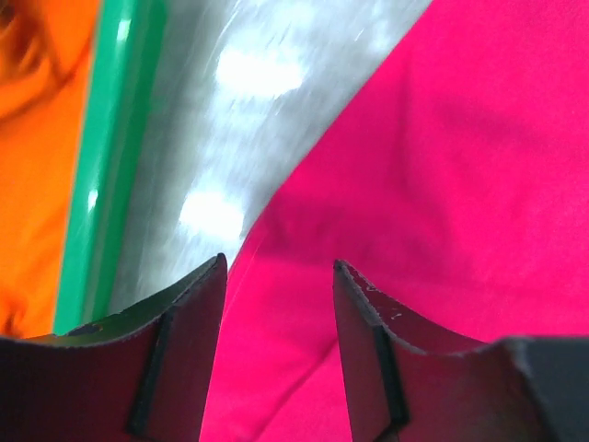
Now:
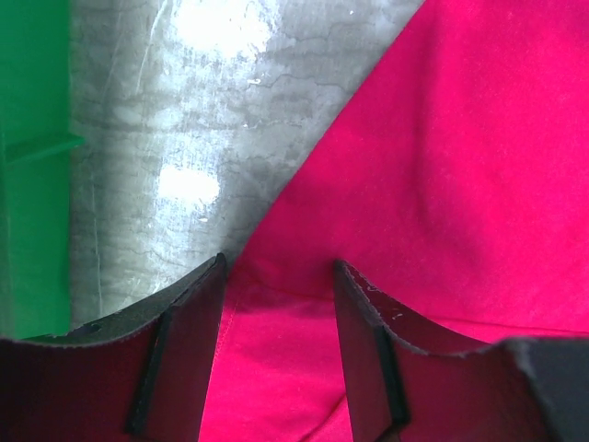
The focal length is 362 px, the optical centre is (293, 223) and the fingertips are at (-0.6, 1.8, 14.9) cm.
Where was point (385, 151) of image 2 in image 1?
[376, 138]
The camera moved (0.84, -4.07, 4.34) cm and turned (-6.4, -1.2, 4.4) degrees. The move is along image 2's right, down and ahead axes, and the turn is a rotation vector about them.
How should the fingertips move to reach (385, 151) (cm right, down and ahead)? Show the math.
In image 1: (376, 138)
Lens distortion: small
Corrected for the turn = (376, 138) rotated by (6.4, 1.2, -4.4) degrees = (378, 87)
Disparity in y = 87 - 151 = -64 px
Pixels from centre = 87 - 223 = -136 px
Depth = (focal length * move down - pixels from centre * move ahead) / disparity = (362 * (-4.07) - (-136) * 4.34) / (-64) = (-1473.34 - (-590.24)) / (-64) = -883.1 / (-64) = 13.8 cm
Right of the camera = (x - centre x) * depth / focal length = (385 - 293) * 13.8 / 362 = 3.5 cm
Down from the camera = (y - centre y) * depth / focal length = (151 - 223) * 13.8 / 362 = -2.7 cm
Offset = (right, down, depth) - fingertips = (3.5, -2.7, 13.8) - (-0.6, 1.8, 14.9) = (4.1, -4.5, -1.1) cm
If I closed now, would that point be between the fingertips? no
